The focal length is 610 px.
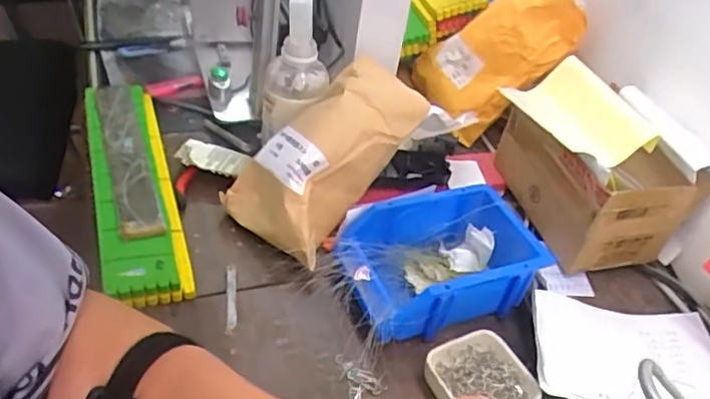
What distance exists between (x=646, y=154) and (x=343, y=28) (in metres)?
0.390

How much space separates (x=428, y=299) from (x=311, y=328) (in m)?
0.121

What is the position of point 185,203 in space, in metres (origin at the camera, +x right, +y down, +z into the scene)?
(-0.188, 0.004, 0.670)

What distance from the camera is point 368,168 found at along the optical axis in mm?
641

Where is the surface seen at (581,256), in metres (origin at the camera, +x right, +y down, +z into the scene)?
(0.247, 0.062, 0.660)

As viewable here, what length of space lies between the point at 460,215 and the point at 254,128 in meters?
0.295

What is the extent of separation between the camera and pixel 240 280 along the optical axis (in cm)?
61.3

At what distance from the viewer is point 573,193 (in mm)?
644

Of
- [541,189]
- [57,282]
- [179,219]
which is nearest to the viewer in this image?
[57,282]

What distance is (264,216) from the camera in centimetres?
62.3

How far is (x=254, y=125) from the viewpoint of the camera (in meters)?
0.773

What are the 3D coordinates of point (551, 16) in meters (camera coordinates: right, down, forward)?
(0.251, -0.235, 0.777)

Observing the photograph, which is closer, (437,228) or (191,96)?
(437,228)

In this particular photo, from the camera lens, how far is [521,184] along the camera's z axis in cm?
74.0

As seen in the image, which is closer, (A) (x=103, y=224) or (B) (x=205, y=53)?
(A) (x=103, y=224)

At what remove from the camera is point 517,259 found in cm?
59.9

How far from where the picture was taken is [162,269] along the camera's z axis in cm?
57.1

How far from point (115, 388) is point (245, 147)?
1.393 ft

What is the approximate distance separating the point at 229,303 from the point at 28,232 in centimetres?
22.3

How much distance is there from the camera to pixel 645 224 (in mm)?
628

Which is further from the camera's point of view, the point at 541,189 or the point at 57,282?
the point at 541,189

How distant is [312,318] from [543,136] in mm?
317

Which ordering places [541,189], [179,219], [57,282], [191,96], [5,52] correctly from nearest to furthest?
[57,282] < [179,219] < [541,189] < [191,96] < [5,52]
